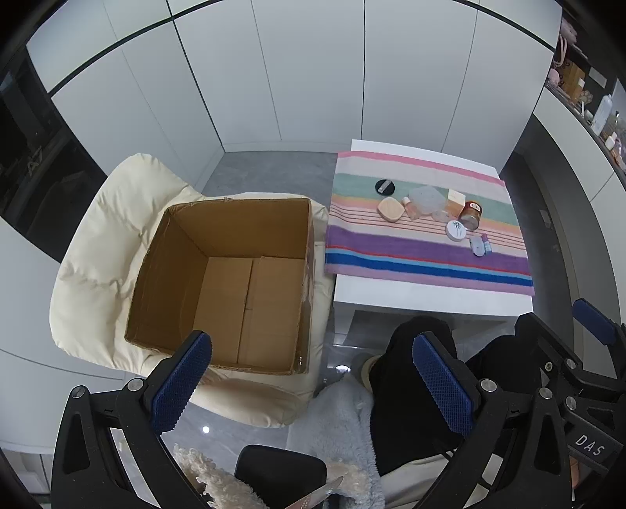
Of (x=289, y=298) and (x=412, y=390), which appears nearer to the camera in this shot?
(x=412, y=390)

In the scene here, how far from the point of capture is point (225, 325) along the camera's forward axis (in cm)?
51.9

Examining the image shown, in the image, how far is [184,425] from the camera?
2.478 feet

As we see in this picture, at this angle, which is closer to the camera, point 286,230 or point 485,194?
point 286,230

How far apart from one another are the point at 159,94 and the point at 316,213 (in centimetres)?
100.0

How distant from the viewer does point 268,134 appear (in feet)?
4.143

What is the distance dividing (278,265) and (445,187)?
51.9 centimetres

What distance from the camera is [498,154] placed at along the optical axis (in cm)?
95.2

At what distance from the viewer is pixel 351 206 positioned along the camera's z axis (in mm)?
587

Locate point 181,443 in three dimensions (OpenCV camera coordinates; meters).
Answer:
(-0.566, 0.777, 0.715)

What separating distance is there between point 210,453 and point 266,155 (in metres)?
1.606

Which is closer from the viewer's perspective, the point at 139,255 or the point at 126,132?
the point at 139,255

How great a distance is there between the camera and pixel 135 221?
461mm

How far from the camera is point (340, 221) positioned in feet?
1.821

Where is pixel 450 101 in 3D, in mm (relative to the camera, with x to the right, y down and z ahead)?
(666, -781, 812)

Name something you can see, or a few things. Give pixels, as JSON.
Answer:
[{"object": "cushioned chair", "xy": [98, 255]}]

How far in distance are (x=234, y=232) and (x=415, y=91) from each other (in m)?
1.040

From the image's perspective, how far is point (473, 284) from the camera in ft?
1.551
